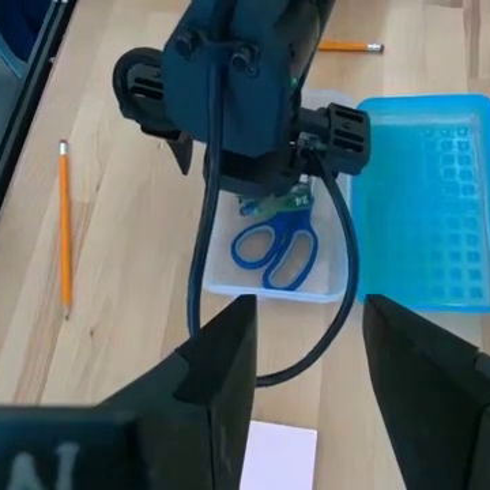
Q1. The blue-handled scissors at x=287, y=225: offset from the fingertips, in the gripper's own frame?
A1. 1.4 cm right; 7.6 cm down; 30.8 cm forward

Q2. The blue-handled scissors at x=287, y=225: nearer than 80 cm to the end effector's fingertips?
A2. yep

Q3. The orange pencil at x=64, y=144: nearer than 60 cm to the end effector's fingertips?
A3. yep

